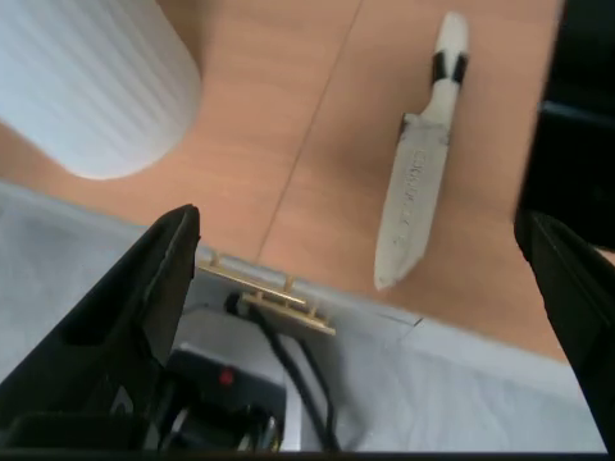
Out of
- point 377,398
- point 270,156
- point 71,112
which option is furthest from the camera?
point 377,398

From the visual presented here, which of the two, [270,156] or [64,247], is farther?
[64,247]

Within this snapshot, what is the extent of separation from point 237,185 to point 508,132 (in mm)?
256

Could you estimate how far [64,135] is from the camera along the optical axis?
0.33 m

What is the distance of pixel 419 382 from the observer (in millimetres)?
1051

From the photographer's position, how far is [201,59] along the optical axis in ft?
1.46

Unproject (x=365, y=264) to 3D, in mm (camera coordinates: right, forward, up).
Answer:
(50, 355, -29)

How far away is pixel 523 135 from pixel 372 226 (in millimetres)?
167

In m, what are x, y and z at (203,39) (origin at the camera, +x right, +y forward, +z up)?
(-0.111, 0.452, 0.205)

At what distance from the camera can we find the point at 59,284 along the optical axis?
1.32 meters

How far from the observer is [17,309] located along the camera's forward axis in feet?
4.33

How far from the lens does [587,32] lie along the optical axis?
15.79 inches

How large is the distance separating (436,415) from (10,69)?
42.26 inches

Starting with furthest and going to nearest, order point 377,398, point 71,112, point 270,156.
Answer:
point 377,398
point 270,156
point 71,112

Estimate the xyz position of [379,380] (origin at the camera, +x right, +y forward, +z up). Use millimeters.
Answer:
(188, 1070, -389)

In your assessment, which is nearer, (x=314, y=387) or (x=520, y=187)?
(x=520, y=187)

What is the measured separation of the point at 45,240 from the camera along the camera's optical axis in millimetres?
1359

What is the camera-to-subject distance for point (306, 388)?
107.8 centimetres

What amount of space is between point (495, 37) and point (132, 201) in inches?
15.48

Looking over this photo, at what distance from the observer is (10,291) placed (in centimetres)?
133.9

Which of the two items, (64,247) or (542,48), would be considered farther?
(64,247)

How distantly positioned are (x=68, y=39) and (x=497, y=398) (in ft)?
3.63

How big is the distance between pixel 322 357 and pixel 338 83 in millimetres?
847
